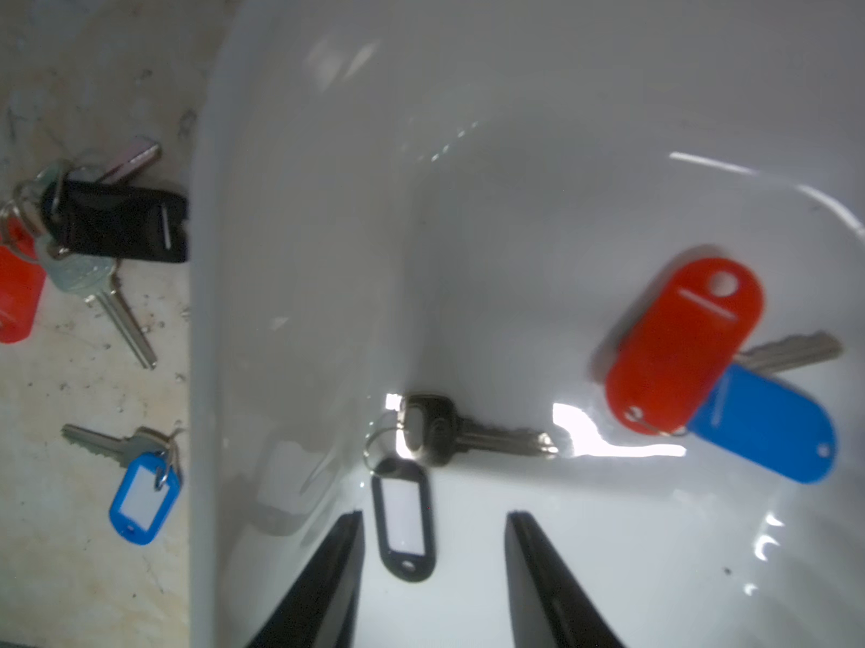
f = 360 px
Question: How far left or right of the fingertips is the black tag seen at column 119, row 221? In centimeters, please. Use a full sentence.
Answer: Centering the tool tip on the black tag seen at column 119, row 221 calls for a sideways translation of 10.7 cm to the left.

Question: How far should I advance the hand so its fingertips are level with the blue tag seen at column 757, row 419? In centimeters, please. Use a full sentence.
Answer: Depth-wise, along the approach, the blue tag seen at column 757, row 419 lies in front of the fingers by 1.4 cm.

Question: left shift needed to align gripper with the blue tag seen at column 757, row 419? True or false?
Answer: False.

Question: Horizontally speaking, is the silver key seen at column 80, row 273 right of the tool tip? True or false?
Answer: False.

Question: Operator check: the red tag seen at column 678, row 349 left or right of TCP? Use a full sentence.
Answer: Measured against the claw, the red tag seen at column 678, row 349 lies right.

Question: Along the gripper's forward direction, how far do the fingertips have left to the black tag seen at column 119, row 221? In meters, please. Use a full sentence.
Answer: In the gripper's forward direction, the gap from the tips to the black tag seen at column 119, row 221 measures 0.059 m.

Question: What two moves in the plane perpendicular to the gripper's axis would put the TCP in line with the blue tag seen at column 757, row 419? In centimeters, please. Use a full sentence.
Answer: The sideways and vertical offset from the gripper's axis to the blue tag seen at column 757, row 419 is 8.5 cm to the right and 2.2 cm up.

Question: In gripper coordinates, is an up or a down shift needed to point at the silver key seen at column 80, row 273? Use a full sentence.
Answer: To aim directly at the silver key seen at column 80, row 273, the end effector must shift, in its own frame, up.

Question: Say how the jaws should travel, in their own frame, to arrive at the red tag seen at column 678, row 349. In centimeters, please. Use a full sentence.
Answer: Using the gripper's own axes, the move from the fingertips to the red tag seen at column 678, row 349 is 6.2 cm to the right, 3.9 cm up and 2.1 cm forward.

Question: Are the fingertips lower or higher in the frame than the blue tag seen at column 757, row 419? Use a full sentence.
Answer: In the frame, the fingertips appear lower than the blue tag seen at column 757, row 419.

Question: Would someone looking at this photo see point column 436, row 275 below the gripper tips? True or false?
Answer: False.

